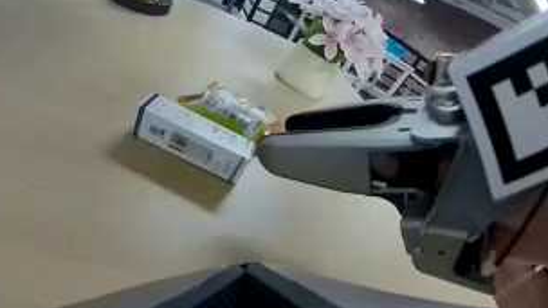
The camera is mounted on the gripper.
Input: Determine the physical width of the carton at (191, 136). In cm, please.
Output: ~4.1 cm.
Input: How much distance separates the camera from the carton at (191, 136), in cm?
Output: ~22.2 cm.
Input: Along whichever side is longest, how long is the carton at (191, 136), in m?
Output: ~0.102 m.
